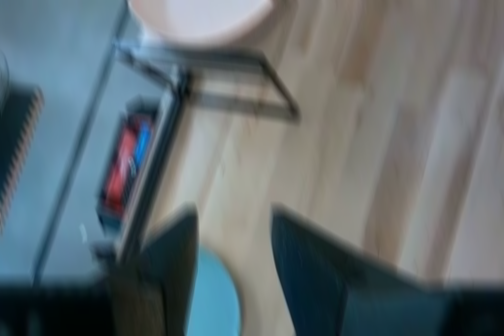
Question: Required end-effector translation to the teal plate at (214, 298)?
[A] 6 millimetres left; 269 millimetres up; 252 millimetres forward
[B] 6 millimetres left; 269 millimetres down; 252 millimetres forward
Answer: [B]

